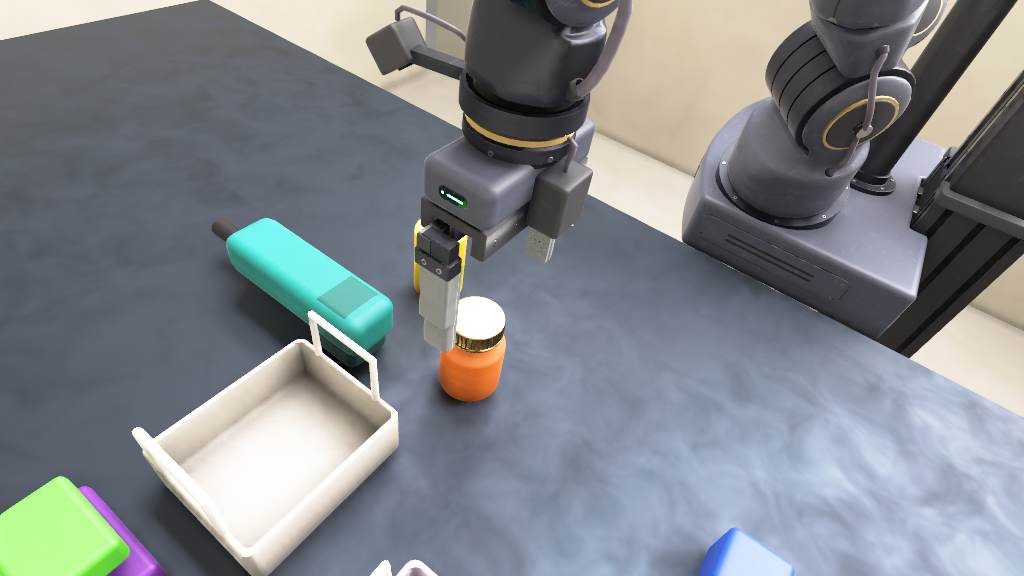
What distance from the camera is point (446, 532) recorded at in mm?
418

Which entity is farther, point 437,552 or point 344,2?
point 344,2

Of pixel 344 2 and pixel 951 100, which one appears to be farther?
pixel 344 2

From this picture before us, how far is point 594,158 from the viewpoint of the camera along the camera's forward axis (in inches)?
97.43

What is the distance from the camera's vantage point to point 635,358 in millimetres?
567

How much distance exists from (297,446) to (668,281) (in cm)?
44.9

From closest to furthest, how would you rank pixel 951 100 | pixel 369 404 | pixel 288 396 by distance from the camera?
pixel 369 404, pixel 288 396, pixel 951 100

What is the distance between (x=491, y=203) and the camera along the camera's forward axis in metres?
0.271

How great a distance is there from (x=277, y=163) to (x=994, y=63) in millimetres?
2139

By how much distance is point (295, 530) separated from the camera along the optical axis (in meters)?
0.377

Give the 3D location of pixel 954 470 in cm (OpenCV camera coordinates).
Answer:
(43.0, 17.7, 52.4)

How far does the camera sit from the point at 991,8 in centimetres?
59.2

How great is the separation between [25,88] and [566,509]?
0.918m

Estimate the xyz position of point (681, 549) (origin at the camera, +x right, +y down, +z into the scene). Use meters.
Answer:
(0.137, 0.211, 0.434)

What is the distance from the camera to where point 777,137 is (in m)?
0.612

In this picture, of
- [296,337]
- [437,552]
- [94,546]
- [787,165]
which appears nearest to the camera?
[94,546]

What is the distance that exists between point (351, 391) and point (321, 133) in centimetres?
47.2

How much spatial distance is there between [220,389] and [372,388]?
0.521ft

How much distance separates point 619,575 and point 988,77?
7.001ft

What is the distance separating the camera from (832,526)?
18.34 inches

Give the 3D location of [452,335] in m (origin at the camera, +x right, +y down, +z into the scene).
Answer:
(-0.038, 0.031, 0.347)

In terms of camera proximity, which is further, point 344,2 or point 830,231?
point 344,2

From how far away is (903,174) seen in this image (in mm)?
801
